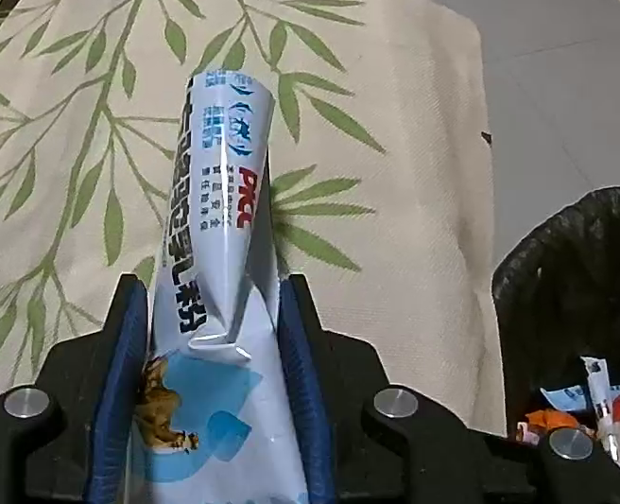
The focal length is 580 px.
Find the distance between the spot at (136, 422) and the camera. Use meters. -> around 0.094 m
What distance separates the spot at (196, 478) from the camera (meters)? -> around 0.088 m
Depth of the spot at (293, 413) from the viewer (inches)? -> around 3.7 in
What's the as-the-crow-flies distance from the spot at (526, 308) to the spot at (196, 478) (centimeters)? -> around 24.3 cm
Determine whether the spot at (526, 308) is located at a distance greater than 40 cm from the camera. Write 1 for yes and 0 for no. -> 0
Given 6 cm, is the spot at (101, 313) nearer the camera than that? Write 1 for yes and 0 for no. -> 0
